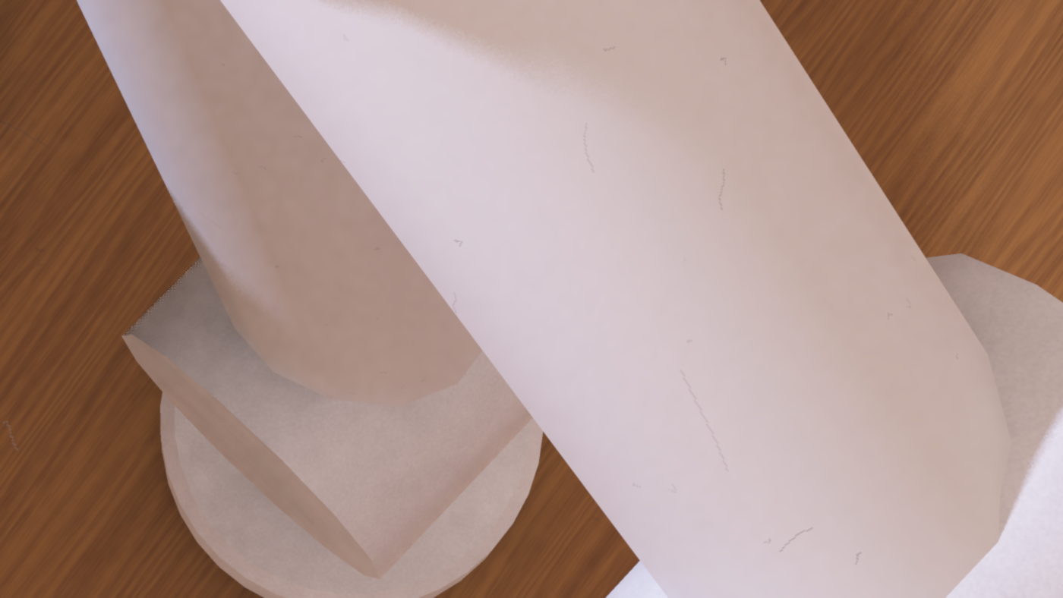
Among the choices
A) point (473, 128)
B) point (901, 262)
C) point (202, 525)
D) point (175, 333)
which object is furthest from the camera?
point (202, 525)

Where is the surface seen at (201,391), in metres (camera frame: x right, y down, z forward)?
(-0.074, 0.021, 0.727)

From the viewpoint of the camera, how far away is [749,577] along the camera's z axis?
1.587ft

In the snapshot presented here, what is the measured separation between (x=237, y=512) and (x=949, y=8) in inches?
10.67

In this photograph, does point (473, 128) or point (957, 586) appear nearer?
point (473, 128)

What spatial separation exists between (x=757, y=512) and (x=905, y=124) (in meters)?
0.52

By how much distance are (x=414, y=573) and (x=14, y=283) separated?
5.87 inches

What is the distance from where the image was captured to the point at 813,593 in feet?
1.58

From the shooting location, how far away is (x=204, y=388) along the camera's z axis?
71.9 cm

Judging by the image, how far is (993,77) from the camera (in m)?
0.99

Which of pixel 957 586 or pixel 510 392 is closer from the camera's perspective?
pixel 957 586

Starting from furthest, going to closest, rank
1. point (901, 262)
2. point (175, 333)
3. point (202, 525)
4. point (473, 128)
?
point (202, 525), point (175, 333), point (901, 262), point (473, 128)

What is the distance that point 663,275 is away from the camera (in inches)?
17.80

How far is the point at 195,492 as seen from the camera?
90.6 centimetres

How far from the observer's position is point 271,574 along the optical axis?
35.58 inches

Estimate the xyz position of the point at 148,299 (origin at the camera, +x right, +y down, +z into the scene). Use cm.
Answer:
(-11.2, 0.0, 95.0)

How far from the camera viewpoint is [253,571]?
90.5 cm

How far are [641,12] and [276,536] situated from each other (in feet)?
1.60

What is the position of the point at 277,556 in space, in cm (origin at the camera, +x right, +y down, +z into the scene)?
(-7.1, 7.2, 90.5)

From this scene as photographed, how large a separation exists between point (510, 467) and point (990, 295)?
416mm

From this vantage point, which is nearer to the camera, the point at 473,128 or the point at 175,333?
the point at 473,128

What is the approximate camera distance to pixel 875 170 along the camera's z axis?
38.53 inches

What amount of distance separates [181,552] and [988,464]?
1.581ft
